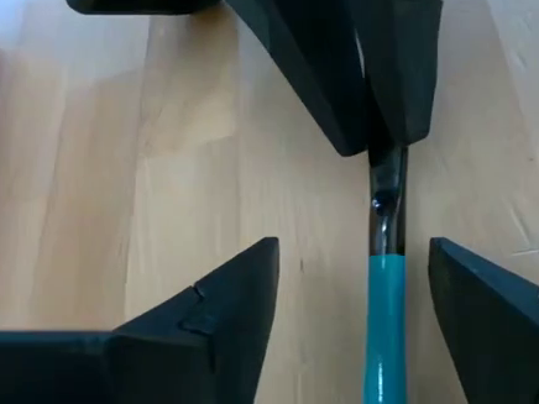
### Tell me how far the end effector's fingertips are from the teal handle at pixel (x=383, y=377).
3 centimetres

